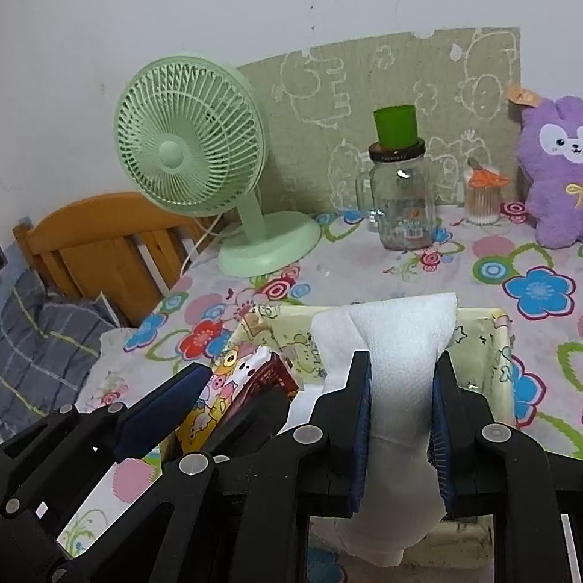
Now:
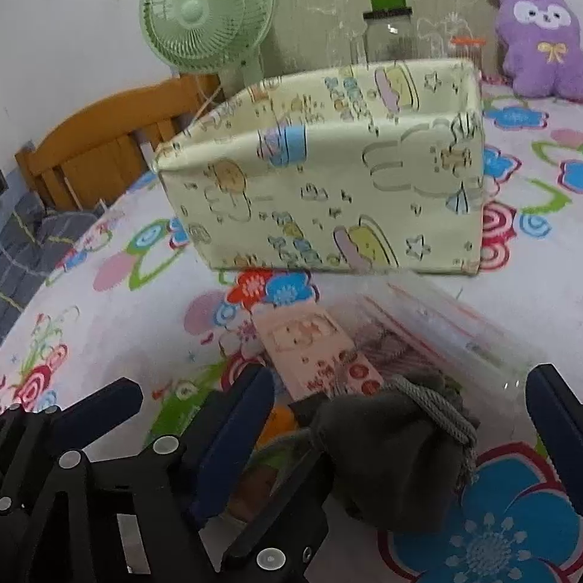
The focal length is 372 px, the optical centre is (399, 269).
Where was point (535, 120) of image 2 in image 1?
[560, 297]
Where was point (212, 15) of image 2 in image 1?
[195, 161]
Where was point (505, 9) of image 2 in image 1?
[529, 134]
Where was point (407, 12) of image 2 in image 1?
[419, 150]
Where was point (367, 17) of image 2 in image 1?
[374, 156]
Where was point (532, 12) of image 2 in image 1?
[560, 140]
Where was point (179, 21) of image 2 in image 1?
[158, 165]
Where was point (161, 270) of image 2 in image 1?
hidden
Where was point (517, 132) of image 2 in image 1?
[542, 323]
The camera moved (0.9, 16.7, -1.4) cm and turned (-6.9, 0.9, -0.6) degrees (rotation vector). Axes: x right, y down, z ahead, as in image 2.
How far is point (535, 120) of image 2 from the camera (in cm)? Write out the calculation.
In image 1: (560, 297)
Lens distortion: too large to triangulate
Depth ≈ 40.3 cm
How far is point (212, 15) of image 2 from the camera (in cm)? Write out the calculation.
In image 1: (195, 161)
Lens distortion: too large to triangulate
Depth ≈ 35.9 cm
